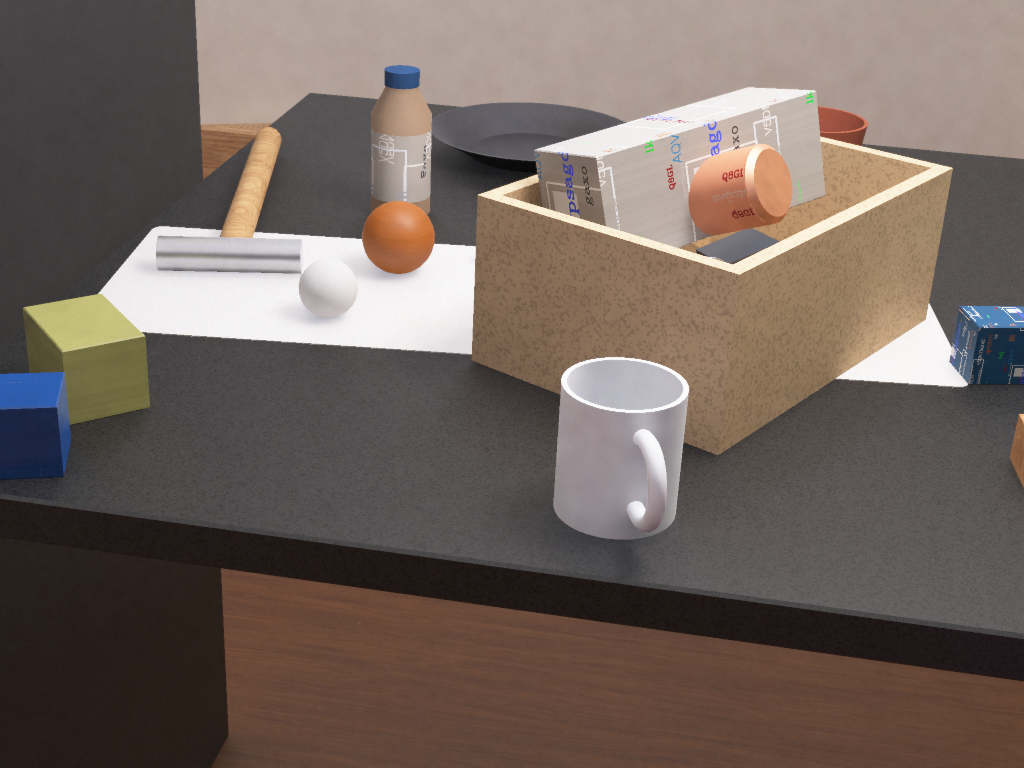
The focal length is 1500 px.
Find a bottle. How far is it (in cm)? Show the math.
Pixel: (401, 141)
Edge pixels: (371, 140), (430, 140)
Size in the image = 430 - 371 = 59 px
Actual size ≈ 5.0 cm
Depth = focal length · actual size / size in the image = 1500 · 5.0 / 59 = 127.1 cm
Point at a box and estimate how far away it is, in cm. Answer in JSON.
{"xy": [89, 355], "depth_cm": 91.3}
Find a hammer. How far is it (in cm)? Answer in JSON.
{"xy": [238, 227], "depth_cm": 118.3}
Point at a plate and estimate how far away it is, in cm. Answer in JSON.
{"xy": [515, 130], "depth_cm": 154.0}
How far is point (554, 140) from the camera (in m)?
1.519
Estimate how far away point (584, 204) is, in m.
0.972
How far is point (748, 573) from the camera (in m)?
0.807
